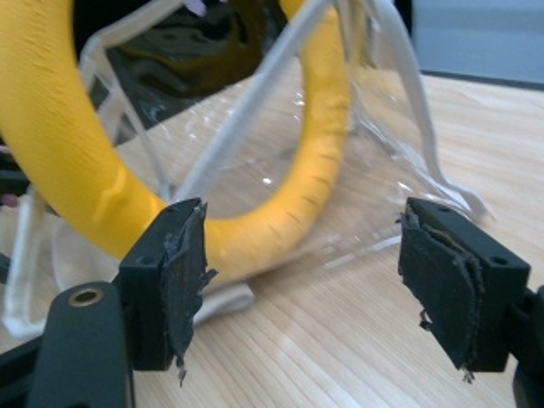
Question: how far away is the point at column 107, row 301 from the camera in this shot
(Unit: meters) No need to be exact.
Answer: 0.07

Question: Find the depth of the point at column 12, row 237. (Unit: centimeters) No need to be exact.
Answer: 43

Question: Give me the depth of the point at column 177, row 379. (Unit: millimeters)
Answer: 240

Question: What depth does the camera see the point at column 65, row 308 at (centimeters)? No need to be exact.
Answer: 6

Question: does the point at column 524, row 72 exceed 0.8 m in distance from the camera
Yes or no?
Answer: Yes

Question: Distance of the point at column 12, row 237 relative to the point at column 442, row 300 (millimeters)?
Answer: 482

